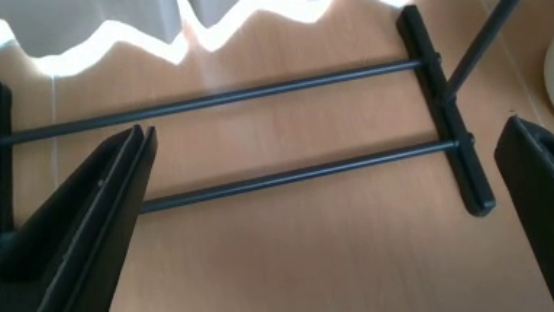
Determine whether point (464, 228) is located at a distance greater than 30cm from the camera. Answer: yes
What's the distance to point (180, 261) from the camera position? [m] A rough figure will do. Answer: roughly 0.74m
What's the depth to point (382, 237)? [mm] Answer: roughly 751mm
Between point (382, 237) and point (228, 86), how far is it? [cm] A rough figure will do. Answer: roughly 38cm
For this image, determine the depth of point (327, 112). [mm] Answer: roughly 841mm
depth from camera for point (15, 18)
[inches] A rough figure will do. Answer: roughly 30in
